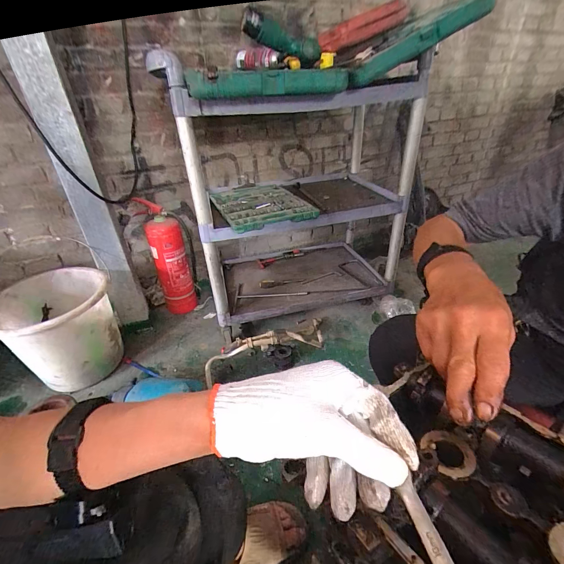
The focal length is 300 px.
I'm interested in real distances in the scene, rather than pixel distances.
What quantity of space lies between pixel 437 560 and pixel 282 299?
3.122 feet

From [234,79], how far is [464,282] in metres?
0.566

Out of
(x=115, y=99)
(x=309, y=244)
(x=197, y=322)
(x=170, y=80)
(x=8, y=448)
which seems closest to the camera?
(x=8, y=448)

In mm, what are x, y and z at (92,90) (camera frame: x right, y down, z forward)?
(-577, -584, 902)

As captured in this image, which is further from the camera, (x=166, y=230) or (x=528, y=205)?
(x=166, y=230)

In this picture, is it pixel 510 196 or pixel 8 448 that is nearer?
pixel 8 448

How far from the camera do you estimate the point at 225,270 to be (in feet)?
4.310

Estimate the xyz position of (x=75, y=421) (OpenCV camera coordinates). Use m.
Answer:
(-0.169, 0.114, 0.242)

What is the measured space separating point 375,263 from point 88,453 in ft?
4.584

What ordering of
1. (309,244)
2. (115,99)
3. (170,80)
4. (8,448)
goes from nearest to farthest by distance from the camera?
(8,448) → (170,80) → (115,99) → (309,244)

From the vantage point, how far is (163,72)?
0.650m

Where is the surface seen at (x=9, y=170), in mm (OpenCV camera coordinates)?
(-852, -349, 928)

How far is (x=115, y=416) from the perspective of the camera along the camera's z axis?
23.6cm

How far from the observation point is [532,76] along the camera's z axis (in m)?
1.869

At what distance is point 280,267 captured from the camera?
4.253 ft

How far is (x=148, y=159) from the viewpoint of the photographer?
1.041 m

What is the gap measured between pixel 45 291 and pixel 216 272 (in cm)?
58.5

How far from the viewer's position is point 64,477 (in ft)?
0.741

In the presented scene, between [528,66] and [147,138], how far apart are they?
7.508 feet

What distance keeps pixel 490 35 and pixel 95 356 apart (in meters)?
2.496

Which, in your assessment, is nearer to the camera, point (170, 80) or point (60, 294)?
point (170, 80)

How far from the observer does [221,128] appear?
105.3 centimetres

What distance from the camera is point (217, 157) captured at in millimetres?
1120
